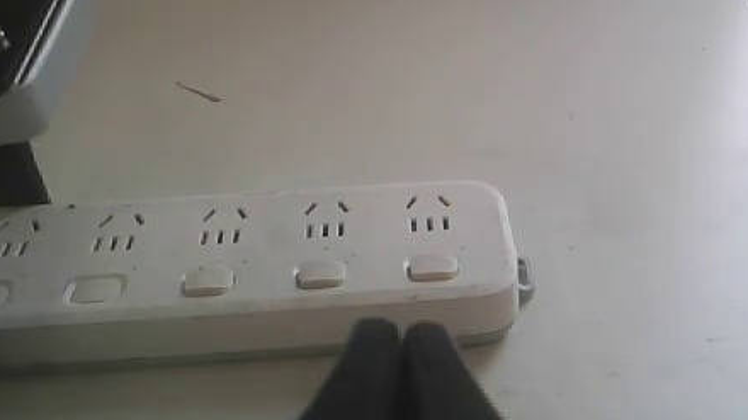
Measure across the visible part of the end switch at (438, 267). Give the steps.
Actual size ≈ 1.8 cm
Edges: (407, 267), (458, 267)
Size in pixels = 458 - 407 = 51 px
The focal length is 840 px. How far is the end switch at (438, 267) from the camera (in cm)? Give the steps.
Depth = focal length * actual size / size in pixels = 840 * 1.8 / 51 = 29.6 cm
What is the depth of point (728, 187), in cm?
35.1
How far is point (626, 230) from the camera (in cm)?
33.5
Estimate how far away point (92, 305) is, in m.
0.29
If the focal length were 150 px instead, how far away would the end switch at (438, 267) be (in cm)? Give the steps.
Depth = focal length * actual size / size in pixels = 150 * 1.8 / 51 = 5.3 cm
